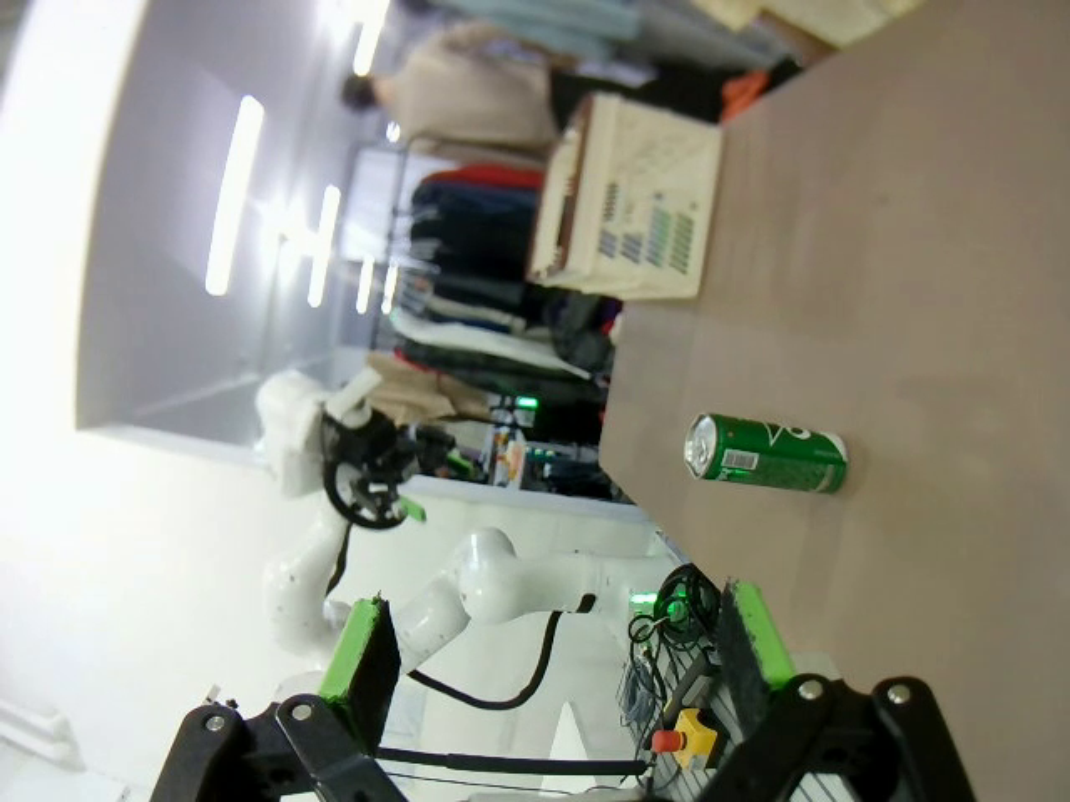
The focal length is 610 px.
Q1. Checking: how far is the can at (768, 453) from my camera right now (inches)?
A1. It's roughly 17.2 inches from the lens.

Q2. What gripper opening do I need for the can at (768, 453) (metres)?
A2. I'd put it at 0.048 metres.

